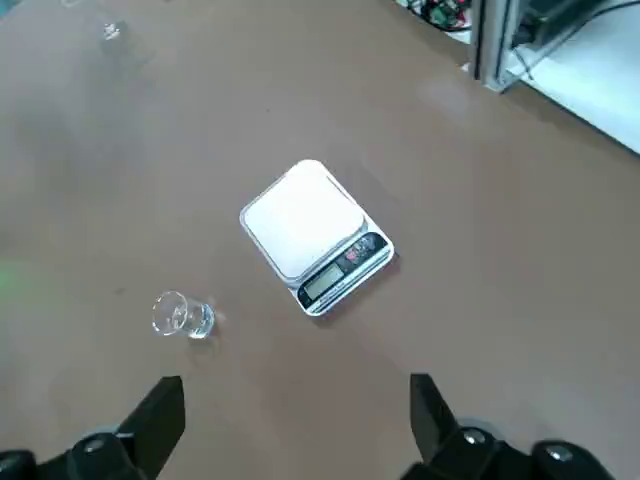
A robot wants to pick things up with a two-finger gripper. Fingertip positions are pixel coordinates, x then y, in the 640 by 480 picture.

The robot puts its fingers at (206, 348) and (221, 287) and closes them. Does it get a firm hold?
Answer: No

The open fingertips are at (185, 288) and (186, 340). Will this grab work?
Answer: Yes

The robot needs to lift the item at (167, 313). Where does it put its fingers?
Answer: [[175, 345], [194, 290]]

